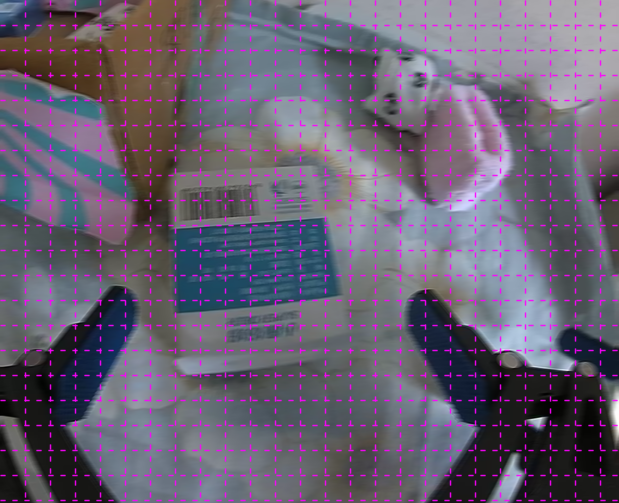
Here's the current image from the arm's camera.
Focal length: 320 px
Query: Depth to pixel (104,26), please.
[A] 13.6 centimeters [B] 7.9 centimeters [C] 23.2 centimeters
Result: A
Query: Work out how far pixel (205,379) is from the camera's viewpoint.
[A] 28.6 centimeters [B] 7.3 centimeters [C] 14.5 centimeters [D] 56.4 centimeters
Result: C
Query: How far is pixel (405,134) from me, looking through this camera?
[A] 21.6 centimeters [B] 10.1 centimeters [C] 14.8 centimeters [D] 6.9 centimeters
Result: A
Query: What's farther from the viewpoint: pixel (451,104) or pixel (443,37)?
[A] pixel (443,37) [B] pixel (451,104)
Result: A
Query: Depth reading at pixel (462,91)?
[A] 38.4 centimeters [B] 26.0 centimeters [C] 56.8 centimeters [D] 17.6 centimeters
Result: D
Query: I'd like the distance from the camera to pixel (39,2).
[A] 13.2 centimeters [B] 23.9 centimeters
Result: A
